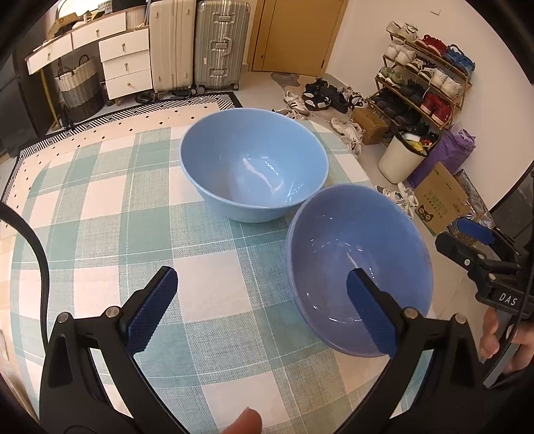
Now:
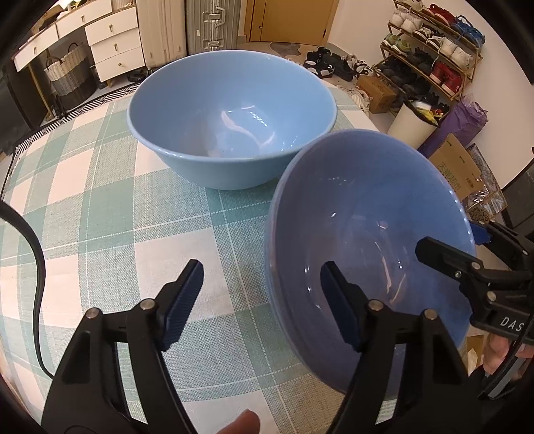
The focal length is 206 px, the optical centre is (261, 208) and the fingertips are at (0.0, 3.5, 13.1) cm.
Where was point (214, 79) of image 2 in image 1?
[238, 132]
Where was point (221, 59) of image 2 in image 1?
[244, 117]
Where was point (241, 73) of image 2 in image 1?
[257, 129]
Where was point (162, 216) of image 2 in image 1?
[196, 239]
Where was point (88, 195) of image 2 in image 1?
[126, 217]
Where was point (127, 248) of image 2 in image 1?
[167, 263]
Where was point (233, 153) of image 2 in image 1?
[250, 194]
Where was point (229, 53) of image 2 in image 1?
[250, 113]
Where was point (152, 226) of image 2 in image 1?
[188, 246]
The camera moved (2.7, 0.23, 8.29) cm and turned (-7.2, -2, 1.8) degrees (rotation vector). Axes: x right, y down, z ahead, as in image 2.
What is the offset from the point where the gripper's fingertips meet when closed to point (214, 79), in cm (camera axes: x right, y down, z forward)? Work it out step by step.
Match in image 1: (238, 132)
Lens distortion: too large to triangulate
Depth by eye ≈ 20.8 cm
Right of the camera ≈ -5.7 cm
Down from the camera ≈ -15.6 cm
Offset = (right, down, depth) − fingertips = (-5.7, -15.6, 20.8) − (0.0, 3.5, 13.1) = (-5.7, -19.1, 7.7) cm
Between the fingers? no
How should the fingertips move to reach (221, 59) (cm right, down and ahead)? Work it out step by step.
Match in image 1: (244, 117)
Lens distortion: too large to triangulate
Depth by eye ≈ 19.0 cm
Right of the camera ≈ -4.7 cm
Down from the camera ≈ -17.3 cm
Offset = (right, down, depth) − fingertips = (-4.7, -17.3, 19.0) − (0.0, 3.5, 13.1) = (-4.7, -20.8, 5.9) cm
Between the fingers? no
